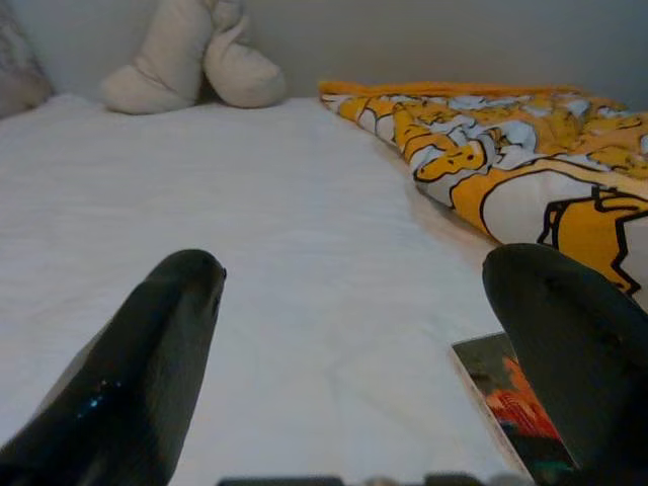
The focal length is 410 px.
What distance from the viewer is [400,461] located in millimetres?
252

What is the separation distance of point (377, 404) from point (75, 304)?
0.286m

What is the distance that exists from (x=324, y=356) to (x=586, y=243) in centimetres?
24.4

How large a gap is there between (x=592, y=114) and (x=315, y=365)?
93.3 cm

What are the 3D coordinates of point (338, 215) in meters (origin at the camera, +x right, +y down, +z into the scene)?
(0.021, -0.033, 0.541)

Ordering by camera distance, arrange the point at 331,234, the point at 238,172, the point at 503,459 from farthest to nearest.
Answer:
the point at 238,172, the point at 331,234, the point at 503,459

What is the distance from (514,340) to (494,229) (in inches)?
14.86

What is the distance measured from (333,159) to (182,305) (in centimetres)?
67.2

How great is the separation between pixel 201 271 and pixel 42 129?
102.6cm

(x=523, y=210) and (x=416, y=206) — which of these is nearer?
(x=523, y=210)

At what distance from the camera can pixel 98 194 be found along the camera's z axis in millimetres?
599

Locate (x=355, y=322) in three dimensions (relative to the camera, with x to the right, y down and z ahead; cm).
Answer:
(2.9, 7.1, 35.9)

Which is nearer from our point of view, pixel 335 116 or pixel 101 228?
pixel 101 228

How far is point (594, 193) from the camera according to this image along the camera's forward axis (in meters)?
0.356

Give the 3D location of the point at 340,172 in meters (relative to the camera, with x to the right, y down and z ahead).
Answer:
(0.029, -0.110, 0.670)

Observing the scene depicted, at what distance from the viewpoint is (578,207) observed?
0.359 metres

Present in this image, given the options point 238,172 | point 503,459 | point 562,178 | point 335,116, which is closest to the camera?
point 503,459

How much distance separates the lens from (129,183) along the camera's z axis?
2.078 ft

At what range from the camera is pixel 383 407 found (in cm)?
28.5

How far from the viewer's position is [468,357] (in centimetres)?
31.5

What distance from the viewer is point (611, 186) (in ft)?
1.172

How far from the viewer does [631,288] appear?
0.335m
